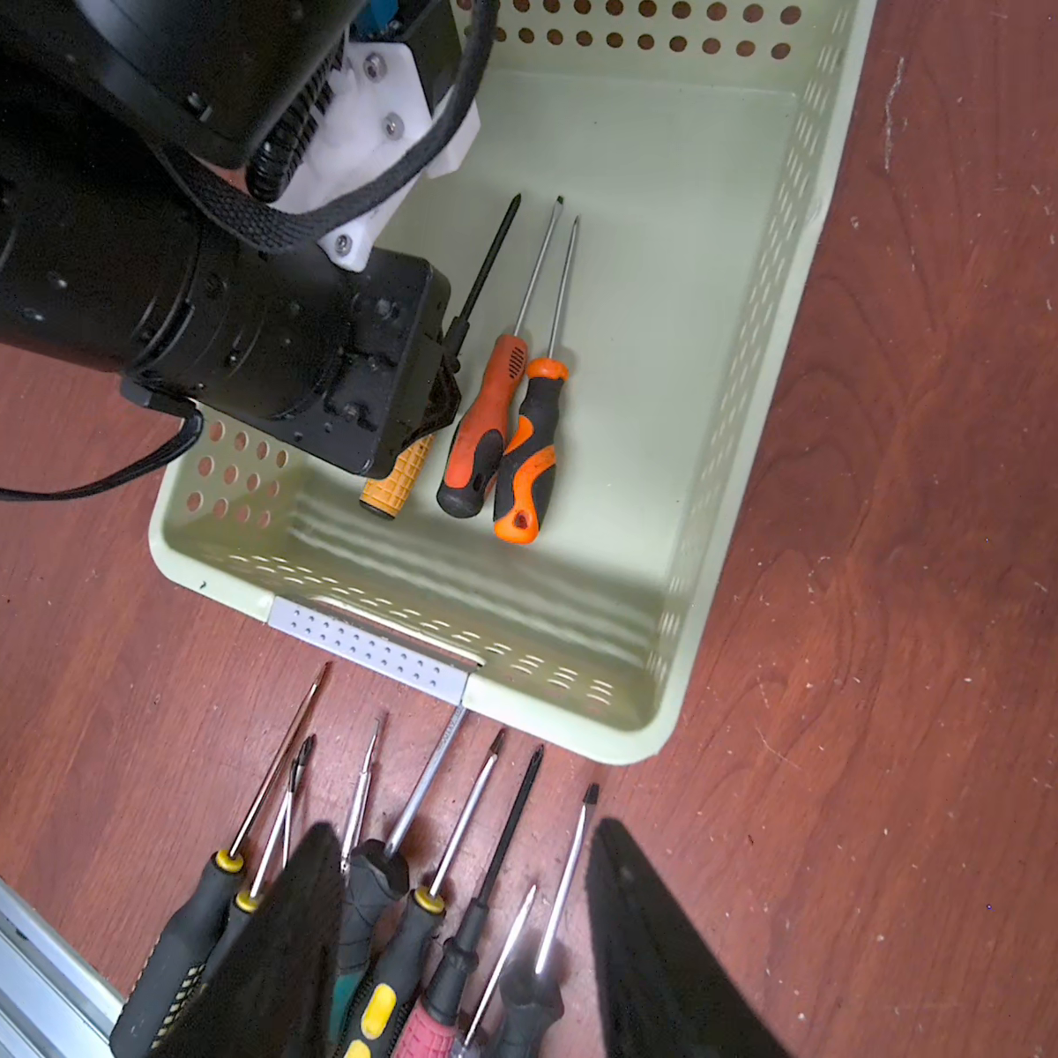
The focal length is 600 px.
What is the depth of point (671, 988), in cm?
6.3
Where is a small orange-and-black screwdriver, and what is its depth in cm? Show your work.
Pixel: (530, 457)
Edge pixels: (512, 542), (578, 229)
Size in pixels = sqrt((578 - 512)^2 + (542 - 229)^2) = 320 px
Physical size: about 15.3 cm
Distance from the camera = focal length * physical size / size in pixels = 600 * 15.3 / 320 = 28.7 cm
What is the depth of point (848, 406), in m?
0.26
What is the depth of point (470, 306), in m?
0.30
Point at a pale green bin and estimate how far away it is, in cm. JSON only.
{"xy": [689, 145], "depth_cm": 28.8}
